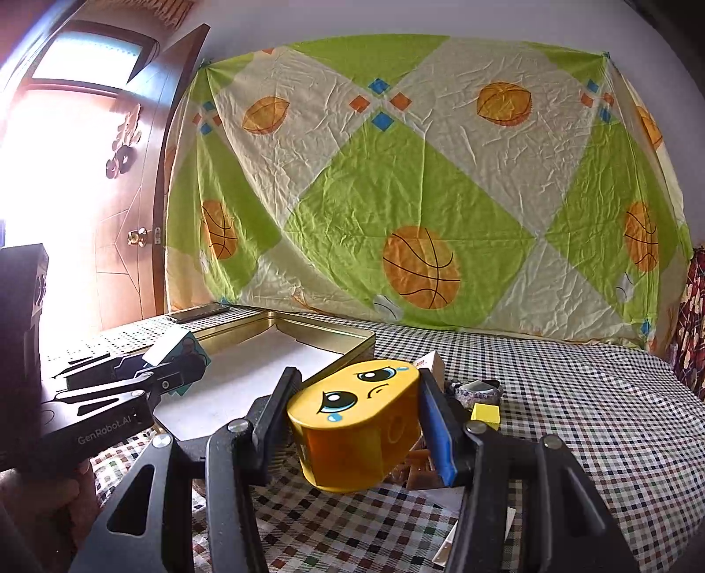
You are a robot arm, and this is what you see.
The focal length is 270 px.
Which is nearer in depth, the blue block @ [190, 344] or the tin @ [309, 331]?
the blue block
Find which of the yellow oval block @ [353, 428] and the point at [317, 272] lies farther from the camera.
the point at [317, 272]
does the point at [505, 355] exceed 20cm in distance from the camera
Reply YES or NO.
YES
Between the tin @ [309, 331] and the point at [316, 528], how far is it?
approximately 31.4cm
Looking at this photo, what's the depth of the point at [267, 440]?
approximately 7.1cm
